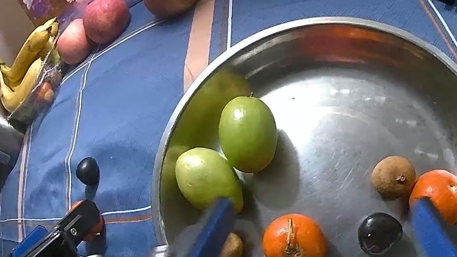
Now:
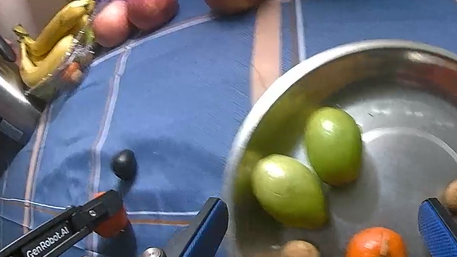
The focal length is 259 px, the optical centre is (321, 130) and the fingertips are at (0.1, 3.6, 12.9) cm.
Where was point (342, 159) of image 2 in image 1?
[250, 145]
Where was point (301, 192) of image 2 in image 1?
[213, 181]
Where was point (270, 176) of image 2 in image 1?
[185, 168]
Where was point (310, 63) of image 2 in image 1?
[226, 54]
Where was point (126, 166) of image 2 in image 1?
[89, 172]
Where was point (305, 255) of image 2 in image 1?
[225, 244]
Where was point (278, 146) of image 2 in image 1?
[203, 139]
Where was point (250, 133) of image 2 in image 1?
[171, 130]
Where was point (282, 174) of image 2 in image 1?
[196, 165]
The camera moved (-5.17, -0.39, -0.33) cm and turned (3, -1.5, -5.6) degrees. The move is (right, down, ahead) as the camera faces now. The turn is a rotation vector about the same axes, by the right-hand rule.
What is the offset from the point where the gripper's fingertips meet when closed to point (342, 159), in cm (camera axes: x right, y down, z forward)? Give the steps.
In image 1: (250, 145)
Lens distortion: small
Without the rotation = (250, 145) rotated by (-3, 1.5, 5.6) degrees = (255, 152)
Shift in x = 255 - 342 = -87 px
Pixels from centre = 255 - 321 = -66 px
Depth = (focal length * move right - pixels from centre * move ahead) / shift = (259 * (-5.17) - (-66) * (-0.33)) / (-87) = (-1339.03 - 21.78) / (-87) = -1360.81 / (-87) = 15.6 cm
Right of the camera = (x - centre x) * depth / focal length = (342 - 321) * 15.6 / 259 = 1.3 cm
Down from the camera = (y - centre y) * depth / focal length = (159 - 130) * 15.6 / 259 = 1.7 cm
From the fingertips = (right, down, depth) - fingertips = (1.3, 1.7, 15.6) - (0.1, 3.6, 12.9) = (1.2, -1.9, 2.7) cm
Between the fingers? no
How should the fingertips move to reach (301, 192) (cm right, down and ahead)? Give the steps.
In image 1: (213, 181)
Lens distortion: too large to triangulate
Depth ≈ 14.4 cm
Right of the camera = (x - centre x) * depth / focal length = (301 - 321) * 14.4 / 259 = -1.1 cm
Down from the camera = (y - centre y) * depth / focal length = (192 - 130) * 14.4 / 259 = 3.4 cm
From the fingertips = (right, down, depth) - fingertips = (-1.1, 3.4, 14.4) - (0.1, 3.6, 12.9) = (-1.2, -0.2, 1.5) cm
Between the fingers? maybe
